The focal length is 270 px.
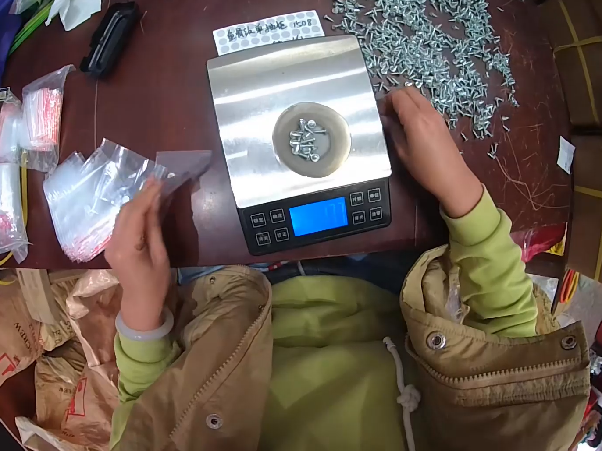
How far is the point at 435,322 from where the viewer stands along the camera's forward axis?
0.550ft

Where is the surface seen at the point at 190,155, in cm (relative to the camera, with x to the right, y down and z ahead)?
(-12.1, -7.8, 27.3)

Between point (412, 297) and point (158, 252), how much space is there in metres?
0.24

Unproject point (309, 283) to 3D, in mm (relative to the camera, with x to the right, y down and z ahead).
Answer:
(10, 67, 309)

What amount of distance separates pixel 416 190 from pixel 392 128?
0.09 metres

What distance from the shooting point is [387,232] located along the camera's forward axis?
0.31 metres

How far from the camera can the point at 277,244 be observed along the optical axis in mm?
292

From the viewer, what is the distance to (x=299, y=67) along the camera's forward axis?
81.1 cm

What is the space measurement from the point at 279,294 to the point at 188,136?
20.9 centimetres

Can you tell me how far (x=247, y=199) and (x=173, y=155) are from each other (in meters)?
0.11

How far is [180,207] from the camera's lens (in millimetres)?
288

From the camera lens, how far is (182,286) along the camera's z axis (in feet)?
1.31

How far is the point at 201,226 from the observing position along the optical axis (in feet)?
0.96

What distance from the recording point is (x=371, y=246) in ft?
1.03

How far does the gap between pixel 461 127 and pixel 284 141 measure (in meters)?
0.24

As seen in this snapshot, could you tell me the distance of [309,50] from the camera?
71.7cm

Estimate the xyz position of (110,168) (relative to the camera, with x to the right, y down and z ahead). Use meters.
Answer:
(-0.232, -0.069, 0.265)

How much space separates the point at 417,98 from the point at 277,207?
0.18m
